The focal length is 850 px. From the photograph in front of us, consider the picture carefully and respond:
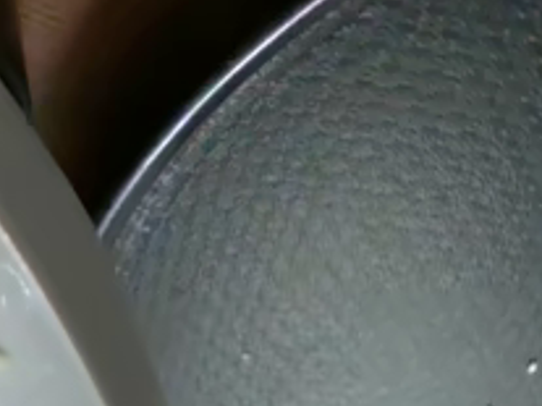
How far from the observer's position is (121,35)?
0.176 m

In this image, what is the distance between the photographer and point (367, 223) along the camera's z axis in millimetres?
210

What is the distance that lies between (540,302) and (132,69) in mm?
126

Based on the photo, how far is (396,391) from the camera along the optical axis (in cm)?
25.1

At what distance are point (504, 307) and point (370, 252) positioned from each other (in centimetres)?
4.4

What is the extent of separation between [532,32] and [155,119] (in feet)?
0.266

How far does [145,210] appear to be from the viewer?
198 mm

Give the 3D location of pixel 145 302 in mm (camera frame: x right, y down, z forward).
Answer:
(-33, 26, 219)

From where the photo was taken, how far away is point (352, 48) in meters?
0.180

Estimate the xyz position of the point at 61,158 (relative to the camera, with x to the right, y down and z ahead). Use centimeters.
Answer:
(-4.8, -1.0, 19.3)

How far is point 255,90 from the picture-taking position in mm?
183

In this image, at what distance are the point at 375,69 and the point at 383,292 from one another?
66 millimetres

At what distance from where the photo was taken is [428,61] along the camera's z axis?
0.184m

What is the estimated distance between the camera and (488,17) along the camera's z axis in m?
0.179

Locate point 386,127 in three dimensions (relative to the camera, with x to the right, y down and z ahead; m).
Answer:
(0.025, -0.016, 0.193)

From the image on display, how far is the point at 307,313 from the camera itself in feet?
0.744
